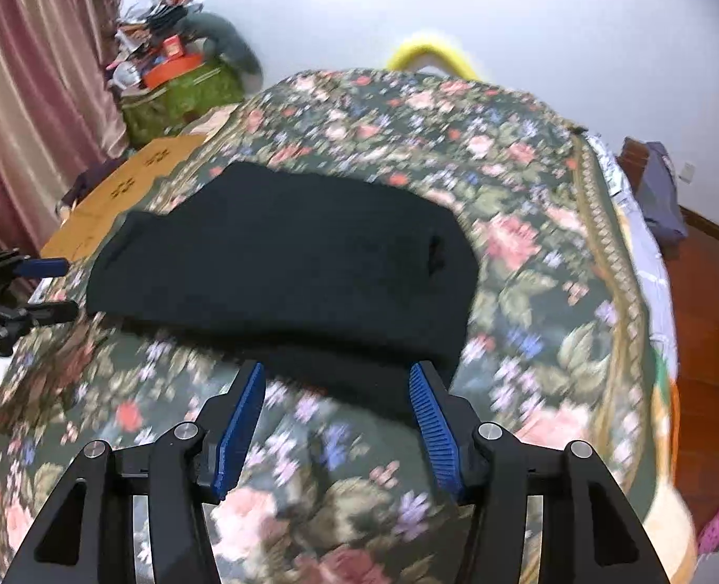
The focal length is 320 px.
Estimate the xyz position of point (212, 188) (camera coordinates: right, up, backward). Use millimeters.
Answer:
(-144, 103, -286)

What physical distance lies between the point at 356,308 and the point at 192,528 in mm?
152

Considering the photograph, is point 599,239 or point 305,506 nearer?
point 305,506

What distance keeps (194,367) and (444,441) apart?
0.171 meters

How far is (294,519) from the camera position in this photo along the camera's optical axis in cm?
14.7

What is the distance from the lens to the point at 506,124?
0.444 m

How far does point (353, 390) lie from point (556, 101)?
1420 millimetres

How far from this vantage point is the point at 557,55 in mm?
822

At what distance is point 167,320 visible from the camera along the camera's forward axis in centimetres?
18.1

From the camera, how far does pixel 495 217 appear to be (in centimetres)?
26.1

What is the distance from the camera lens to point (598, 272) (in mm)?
209

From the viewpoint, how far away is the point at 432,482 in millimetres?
162

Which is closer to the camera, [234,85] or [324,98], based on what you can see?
[324,98]

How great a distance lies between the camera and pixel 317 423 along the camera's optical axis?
0.586ft

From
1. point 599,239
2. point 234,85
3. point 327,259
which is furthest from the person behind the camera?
point 234,85

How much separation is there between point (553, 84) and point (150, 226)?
141.9 cm

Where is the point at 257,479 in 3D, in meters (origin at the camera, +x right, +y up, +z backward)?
(-0.057, -0.109, -0.158)

